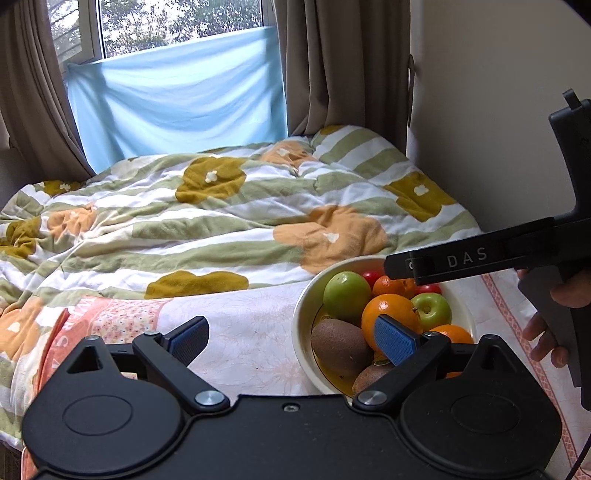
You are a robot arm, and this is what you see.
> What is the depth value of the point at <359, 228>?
About 68.7 cm
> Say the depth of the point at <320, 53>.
About 89.0 cm
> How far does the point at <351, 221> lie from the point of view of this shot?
About 71.0 cm
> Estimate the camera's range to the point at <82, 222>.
About 77.5 cm
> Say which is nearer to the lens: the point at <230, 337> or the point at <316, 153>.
The point at <230, 337>
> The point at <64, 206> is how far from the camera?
About 84.1 cm
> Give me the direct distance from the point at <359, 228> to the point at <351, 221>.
About 3.6 cm
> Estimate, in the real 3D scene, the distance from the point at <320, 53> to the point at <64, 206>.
About 122.8 cm
